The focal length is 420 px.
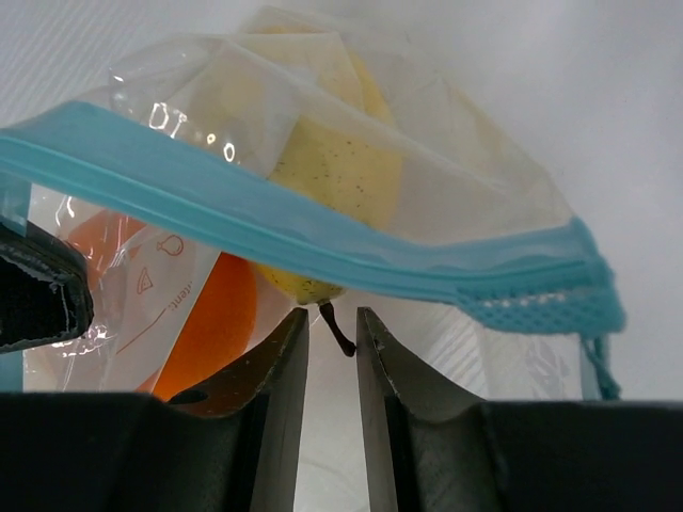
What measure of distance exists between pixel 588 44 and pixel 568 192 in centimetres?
6.0

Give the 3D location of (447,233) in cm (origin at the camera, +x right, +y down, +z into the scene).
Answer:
(4.6, -1.1, 17.9)

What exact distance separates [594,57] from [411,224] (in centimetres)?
10.0

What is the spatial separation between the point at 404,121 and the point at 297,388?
0.402 ft

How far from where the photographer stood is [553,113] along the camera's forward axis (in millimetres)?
172

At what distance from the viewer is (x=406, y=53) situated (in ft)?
0.580

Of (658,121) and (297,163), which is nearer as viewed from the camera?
(297,163)

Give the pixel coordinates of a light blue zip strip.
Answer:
(289,228)

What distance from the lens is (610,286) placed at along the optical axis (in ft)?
0.571

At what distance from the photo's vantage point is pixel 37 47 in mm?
197

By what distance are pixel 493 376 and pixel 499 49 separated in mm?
139

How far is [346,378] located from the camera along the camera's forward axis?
7.59 inches

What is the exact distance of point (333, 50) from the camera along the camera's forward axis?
175 mm

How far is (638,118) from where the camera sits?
16.8 centimetres

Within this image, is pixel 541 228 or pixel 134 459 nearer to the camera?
pixel 134 459

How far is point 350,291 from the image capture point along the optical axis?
189 millimetres

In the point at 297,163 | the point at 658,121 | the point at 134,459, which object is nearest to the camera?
the point at 134,459

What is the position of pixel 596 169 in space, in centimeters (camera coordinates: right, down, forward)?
(10.5, -3.7, 17.1)
